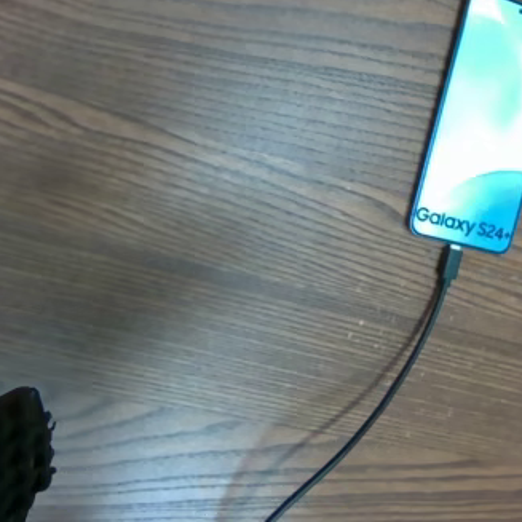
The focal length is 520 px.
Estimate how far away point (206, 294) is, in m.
0.310
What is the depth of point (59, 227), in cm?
28.6
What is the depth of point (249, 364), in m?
0.323
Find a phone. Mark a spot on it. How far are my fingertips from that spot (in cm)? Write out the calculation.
Where the fingertips would meet: at (292, 419), depth ~ 9.5 cm
Phone: at (511, 40), depth ~ 32.2 cm
Ahead = object depth - fingertip depth = 32.2 - 9.5 = 22.7 cm
Right of the fingertips ~ 13.4 cm
Down from the fingertips ~ -15.5 cm
Distance = sqrt(ahead**2 + right**2 + down**2) = sqrt(22.7**2 + 13.4**2 + (-15.5)**2) = 30.6 cm
